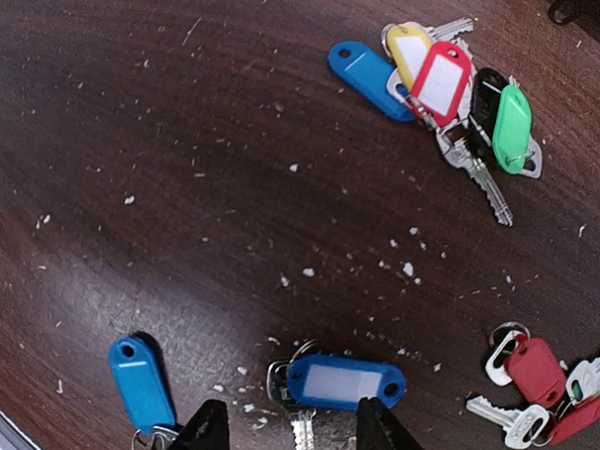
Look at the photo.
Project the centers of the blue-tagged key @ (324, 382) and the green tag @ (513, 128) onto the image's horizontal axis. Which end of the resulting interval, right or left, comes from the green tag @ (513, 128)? right
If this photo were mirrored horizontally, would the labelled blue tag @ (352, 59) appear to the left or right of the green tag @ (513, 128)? right
